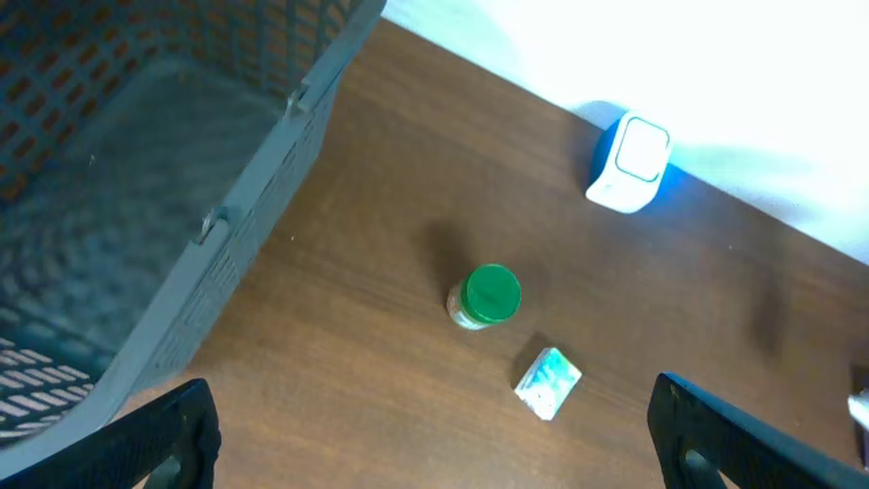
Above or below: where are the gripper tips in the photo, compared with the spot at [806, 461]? Above.
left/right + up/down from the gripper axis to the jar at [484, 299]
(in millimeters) Right: 53 millimeters, down: 202 millimeters.
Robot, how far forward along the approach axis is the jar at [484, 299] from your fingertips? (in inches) 13.8 inches.
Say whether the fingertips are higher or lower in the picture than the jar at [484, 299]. Lower.
